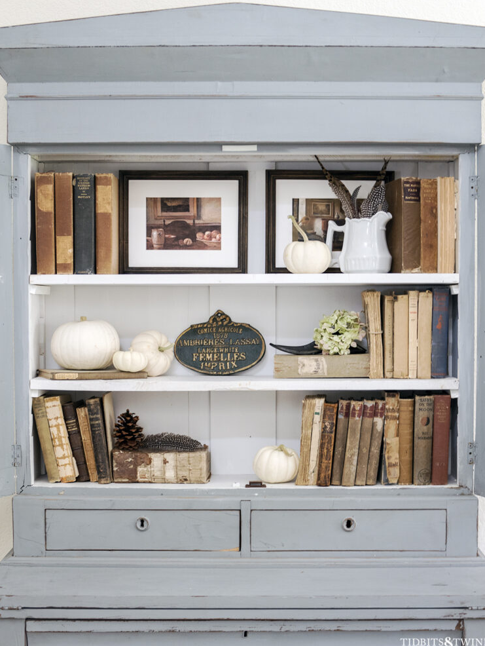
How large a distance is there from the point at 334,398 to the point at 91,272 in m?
0.94

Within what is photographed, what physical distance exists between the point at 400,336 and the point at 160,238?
2.89 feet

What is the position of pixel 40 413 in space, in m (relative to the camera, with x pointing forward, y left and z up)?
(1.67, 0.64, -0.29)

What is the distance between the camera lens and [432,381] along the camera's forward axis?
163cm

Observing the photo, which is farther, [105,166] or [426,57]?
[105,166]

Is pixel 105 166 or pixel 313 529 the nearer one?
pixel 313 529

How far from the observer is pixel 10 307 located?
5.25 ft

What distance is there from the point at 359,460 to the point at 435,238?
2.41ft

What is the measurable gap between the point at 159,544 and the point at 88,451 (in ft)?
1.22

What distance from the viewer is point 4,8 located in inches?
78.6

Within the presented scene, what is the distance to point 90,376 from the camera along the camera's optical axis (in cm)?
169

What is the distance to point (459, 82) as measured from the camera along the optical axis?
1517 mm

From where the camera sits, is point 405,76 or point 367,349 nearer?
point 405,76

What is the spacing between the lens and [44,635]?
149 centimetres

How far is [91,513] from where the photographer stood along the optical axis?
1.61 m

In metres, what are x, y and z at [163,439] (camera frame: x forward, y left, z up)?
(1.76, 0.26, -0.39)

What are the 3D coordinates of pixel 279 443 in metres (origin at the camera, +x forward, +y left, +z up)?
(1.89, -0.13, -0.43)

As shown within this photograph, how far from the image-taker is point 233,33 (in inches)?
56.6

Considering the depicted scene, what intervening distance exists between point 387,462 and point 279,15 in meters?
1.35

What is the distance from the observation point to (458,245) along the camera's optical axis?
62.9 inches

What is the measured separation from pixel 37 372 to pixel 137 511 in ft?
1.85
